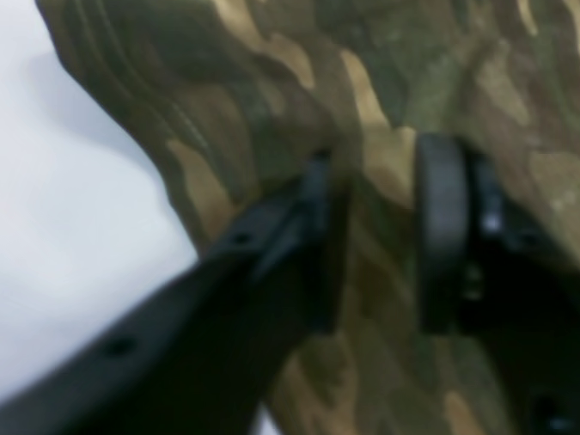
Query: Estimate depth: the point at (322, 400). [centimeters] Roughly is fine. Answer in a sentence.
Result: From where the picture was taken, the point at (322, 400) is about 13 centimeters away.
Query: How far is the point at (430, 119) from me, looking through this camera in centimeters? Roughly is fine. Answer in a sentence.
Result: Looking through the camera, the point at (430, 119) is about 12 centimeters away.
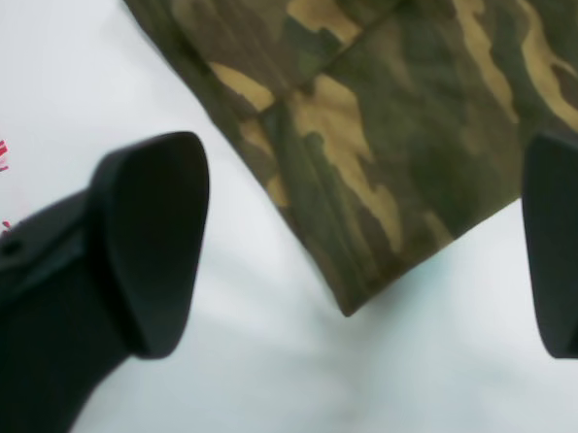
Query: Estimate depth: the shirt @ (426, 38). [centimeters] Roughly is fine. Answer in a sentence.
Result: From where the picture was taken, the shirt @ (426, 38) is about 17 centimeters away.
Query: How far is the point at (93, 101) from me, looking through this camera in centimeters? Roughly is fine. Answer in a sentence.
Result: Looking through the camera, the point at (93, 101) is about 24 centimeters away.
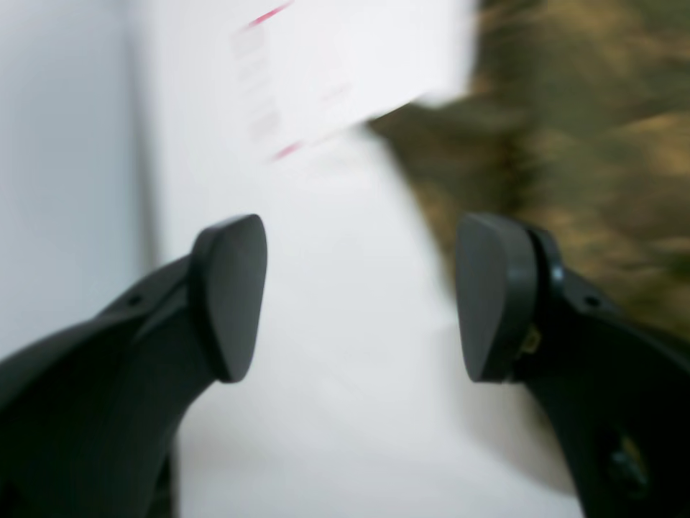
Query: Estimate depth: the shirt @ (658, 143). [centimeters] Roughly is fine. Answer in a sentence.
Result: From where the picture was taken, the shirt @ (658, 143) is about 21 centimeters away.
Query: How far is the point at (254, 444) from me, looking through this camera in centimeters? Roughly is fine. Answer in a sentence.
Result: Looking through the camera, the point at (254, 444) is about 32 centimeters away.
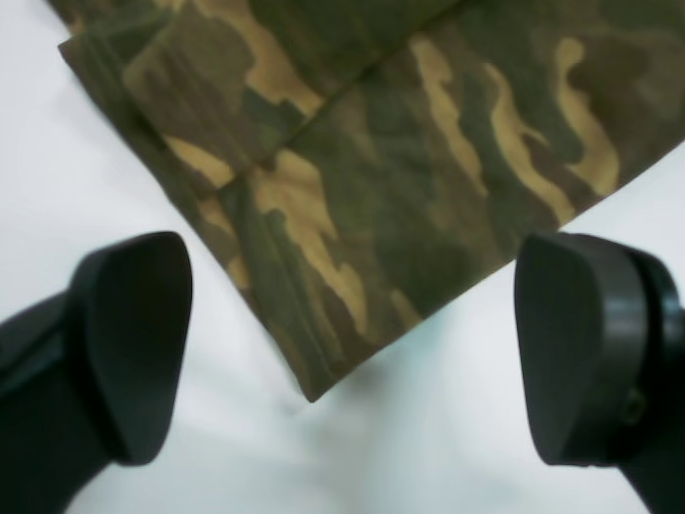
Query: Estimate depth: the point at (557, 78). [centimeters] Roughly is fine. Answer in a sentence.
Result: From where the picture was taken, the point at (557, 78) is about 15 centimeters away.
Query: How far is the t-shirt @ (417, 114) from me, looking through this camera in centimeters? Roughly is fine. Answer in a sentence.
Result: Looking through the camera, the t-shirt @ (417, 114) is about 17 centimeters away.
